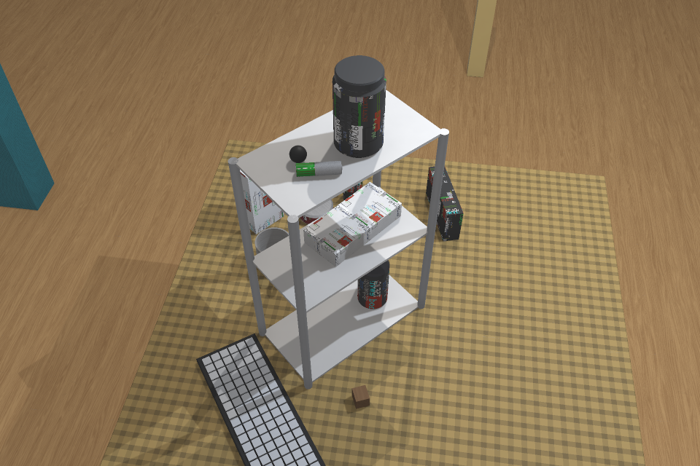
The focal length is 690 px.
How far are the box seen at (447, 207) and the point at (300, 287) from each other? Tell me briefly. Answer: My estimate is 0.57 m.
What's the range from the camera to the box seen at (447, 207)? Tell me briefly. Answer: Maybe 1.58 m.
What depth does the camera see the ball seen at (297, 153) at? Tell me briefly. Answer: I'd estimate 1.07 m.
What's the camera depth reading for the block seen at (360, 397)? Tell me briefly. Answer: Around 1.33 m.
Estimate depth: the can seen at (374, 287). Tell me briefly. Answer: It's about 1.43 m away.
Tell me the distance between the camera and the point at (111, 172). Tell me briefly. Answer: It's 2.84 m away.
